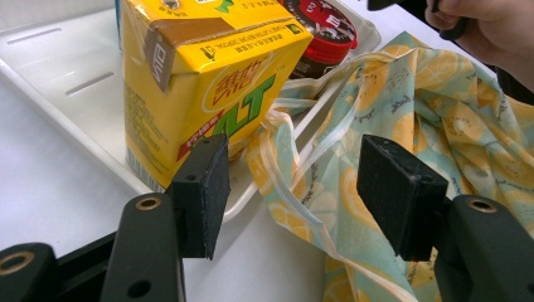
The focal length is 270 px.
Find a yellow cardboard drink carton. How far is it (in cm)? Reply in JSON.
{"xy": [202, 81], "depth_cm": 8.7}
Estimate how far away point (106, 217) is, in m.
0.15
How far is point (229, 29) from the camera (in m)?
0.10
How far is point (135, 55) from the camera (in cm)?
10.0
